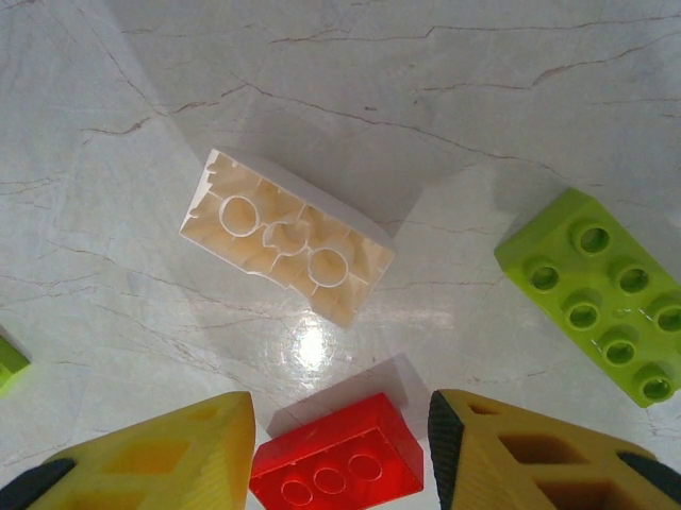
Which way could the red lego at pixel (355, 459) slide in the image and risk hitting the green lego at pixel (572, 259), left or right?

Right.

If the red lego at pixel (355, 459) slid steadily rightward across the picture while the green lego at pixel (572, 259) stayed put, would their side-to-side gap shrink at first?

Yes.

